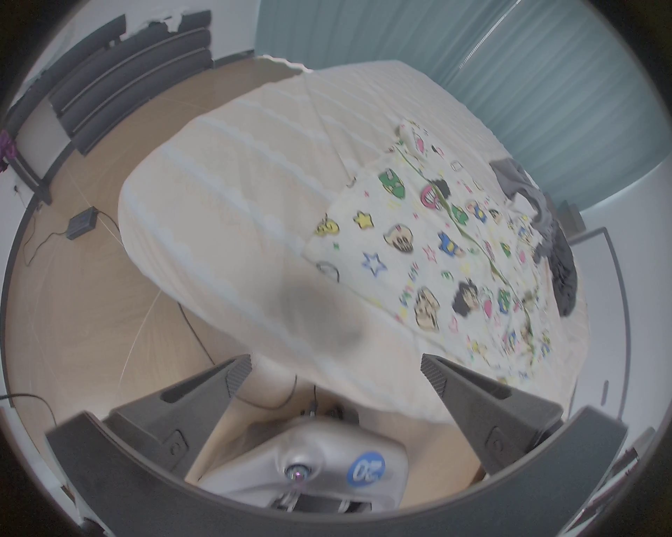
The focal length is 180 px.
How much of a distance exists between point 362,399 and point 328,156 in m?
0.301

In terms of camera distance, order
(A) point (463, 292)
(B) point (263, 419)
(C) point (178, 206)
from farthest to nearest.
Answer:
(B) point (263, 419) > (A) point (463, 292) > (C) point (178, 206)

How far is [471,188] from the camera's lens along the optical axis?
0.323 m

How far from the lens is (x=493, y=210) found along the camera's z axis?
0.327 meters

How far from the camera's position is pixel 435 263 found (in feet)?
0.705

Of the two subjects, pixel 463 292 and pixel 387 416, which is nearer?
pixel 463 292

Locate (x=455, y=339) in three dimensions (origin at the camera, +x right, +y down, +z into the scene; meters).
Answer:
(0.153, 0.090, 0.195)

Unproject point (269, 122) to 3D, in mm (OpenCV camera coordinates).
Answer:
(-97, -216, 213)

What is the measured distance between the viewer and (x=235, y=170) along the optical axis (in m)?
0.176

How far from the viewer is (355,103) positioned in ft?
0.980

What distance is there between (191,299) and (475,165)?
0.686 m

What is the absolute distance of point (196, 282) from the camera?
14.7 centimetres

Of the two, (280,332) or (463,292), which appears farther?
(463,292)

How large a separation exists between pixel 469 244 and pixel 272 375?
61.2 cm

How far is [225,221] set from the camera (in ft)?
0.519

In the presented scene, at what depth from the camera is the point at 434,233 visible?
0.230 metres

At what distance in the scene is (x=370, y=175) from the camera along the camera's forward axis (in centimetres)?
21.5

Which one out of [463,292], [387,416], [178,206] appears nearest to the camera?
[178,206]

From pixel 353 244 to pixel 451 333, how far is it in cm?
16.4

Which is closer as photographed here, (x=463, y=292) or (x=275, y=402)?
(x=463, y=292)

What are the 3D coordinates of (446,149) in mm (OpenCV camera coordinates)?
(275, -297, 356)

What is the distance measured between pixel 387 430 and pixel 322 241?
756mm

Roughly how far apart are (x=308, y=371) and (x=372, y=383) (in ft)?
0.231
